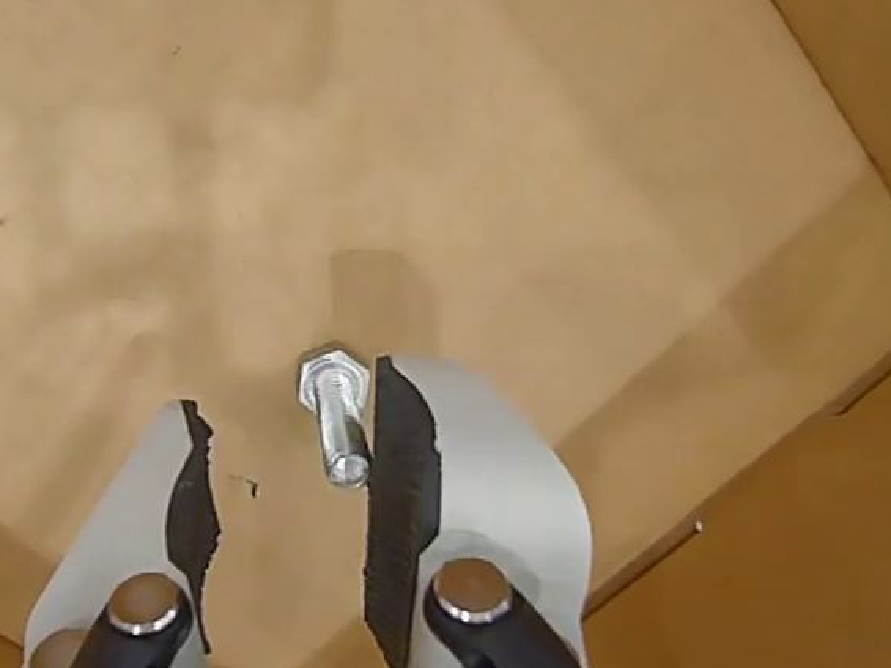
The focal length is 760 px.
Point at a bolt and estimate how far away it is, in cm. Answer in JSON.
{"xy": [337, 424], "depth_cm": 14.0}
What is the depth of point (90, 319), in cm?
14.7
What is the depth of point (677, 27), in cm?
12.8
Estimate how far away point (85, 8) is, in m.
0.123
